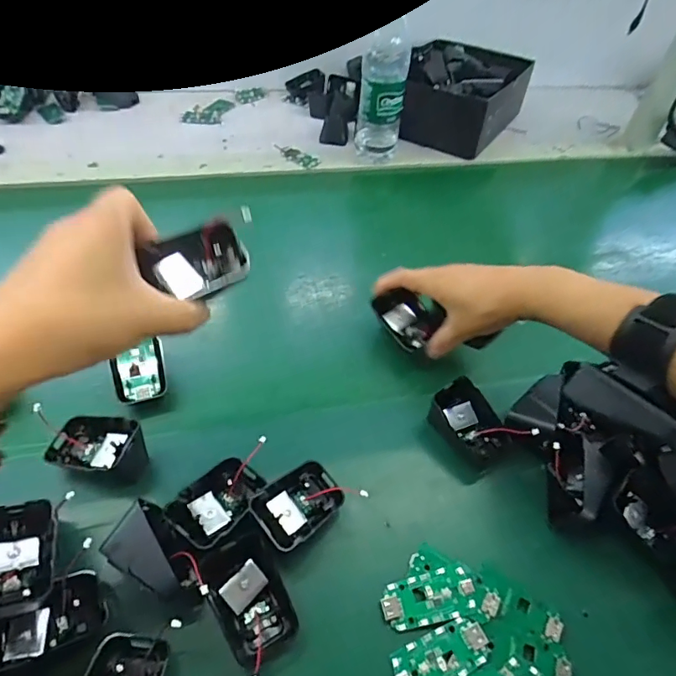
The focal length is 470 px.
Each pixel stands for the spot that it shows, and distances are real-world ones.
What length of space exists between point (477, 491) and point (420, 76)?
2.105 ft

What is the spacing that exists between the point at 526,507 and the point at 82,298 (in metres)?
0.35

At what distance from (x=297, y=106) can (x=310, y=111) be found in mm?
27

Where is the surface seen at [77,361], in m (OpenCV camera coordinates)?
(-0.117, 0.010, 0.211)

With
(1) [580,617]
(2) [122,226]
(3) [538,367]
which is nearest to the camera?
(2) [122,226]

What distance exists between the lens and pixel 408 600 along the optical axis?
0.33 m

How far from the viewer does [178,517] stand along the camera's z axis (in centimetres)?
32.3

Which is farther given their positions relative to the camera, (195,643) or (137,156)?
(137,156)

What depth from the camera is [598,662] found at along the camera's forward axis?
31.4 centimetres

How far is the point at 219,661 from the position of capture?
0.30m

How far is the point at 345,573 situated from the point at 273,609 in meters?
0.06

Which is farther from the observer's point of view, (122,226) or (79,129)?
(79,129)

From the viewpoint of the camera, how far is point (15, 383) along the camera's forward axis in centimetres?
19.4

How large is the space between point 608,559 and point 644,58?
829 mm

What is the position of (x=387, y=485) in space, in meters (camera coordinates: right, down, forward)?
(0.041, 0.123, 0.395)

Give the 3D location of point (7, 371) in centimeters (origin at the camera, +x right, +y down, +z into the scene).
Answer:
(-13.4, 1.4, 19.1)

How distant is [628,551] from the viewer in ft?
1.14

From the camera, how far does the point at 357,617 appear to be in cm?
32.1

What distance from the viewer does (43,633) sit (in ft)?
0.95

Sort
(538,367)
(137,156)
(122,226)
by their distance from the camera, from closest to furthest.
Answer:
1. (122,226)
2. (538,367)
3. (137,156)

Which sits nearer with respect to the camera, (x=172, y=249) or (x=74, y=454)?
(x=172, y=249)

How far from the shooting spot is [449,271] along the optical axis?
16.28 inches

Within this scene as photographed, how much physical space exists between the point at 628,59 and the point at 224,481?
3.123ft
